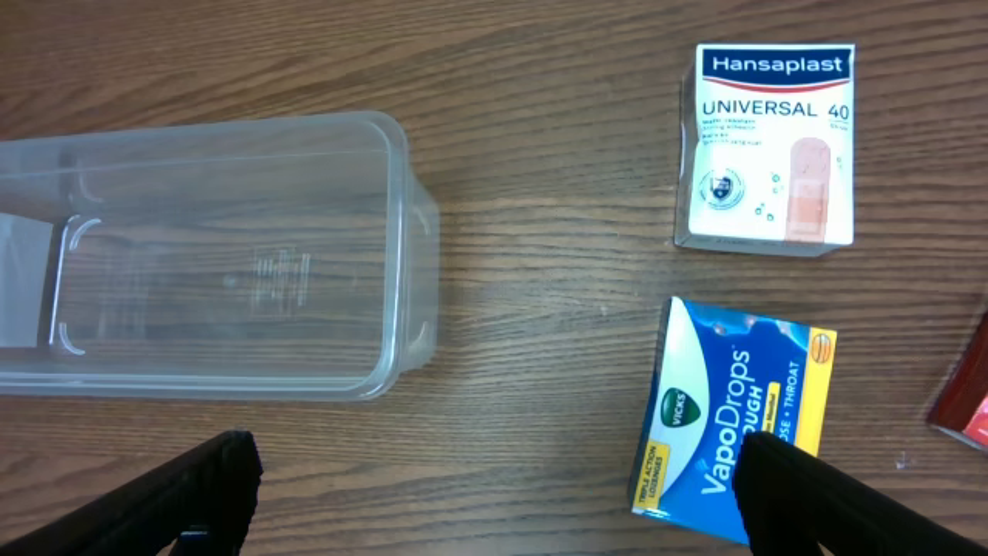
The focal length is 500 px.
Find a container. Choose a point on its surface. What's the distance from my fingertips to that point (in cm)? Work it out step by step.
Where the fingertips would meet: at (488, 460), depth ≈ 9.5 cm
Container: at (221, 246), depth ≈ 35.2 cm
Ahead = object depth - fingertip depth = 35.2 - 9.5 = 25.7 cm
Right of the fingertips ≈ -18.9 cm
Down from the fingertips ≈ -5.6 cm
Distance = √(ahead² + right² + down²) = √(25.7² + (-18.9)² + (-5.6)²) = 32.4 cm
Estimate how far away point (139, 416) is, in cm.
34.5
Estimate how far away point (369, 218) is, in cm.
33.3
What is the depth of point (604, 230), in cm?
30.4
